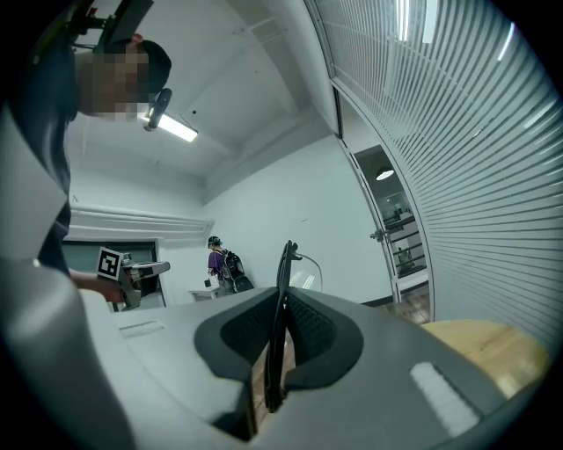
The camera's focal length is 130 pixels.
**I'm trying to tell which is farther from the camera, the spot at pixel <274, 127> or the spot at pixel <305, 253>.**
The spot at pixel <274, 127>.

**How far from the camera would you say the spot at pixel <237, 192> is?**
About 2.39 m.

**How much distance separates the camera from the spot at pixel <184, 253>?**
About 2.24 m.

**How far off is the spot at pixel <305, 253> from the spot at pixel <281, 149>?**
About 1.79 m.

